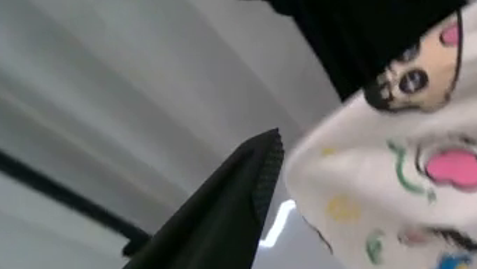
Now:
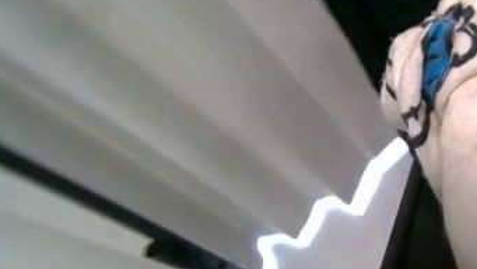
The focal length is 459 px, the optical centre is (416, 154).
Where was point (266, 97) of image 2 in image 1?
[242, 109]
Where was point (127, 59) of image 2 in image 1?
[110, 70]
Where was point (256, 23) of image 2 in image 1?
[235, 40]
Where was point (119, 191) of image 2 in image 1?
[95, 195]
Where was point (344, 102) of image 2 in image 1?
[317, 117]
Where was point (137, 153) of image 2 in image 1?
[115, 159]
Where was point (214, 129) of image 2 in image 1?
[191, 138]
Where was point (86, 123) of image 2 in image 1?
[66, 130]
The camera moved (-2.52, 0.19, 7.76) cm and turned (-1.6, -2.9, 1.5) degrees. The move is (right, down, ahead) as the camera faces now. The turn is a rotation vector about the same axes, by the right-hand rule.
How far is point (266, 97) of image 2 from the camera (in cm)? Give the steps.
Same point in image 1: (242, 109)
Lens distortion: small
Corrected for the turn = (242, 109) rotated by (1.6, 2.9, -1.5) degrees = (266, 101)
Parallax in y = 101 - 97 = 4 px, too small to triangulate
Estimated depth ≈ 109.3 cm
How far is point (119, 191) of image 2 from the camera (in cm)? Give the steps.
Same point in image 1: (95, 195)
Lens distortion: too large to triangulate
Estimated depth ≈ 100.5 cm
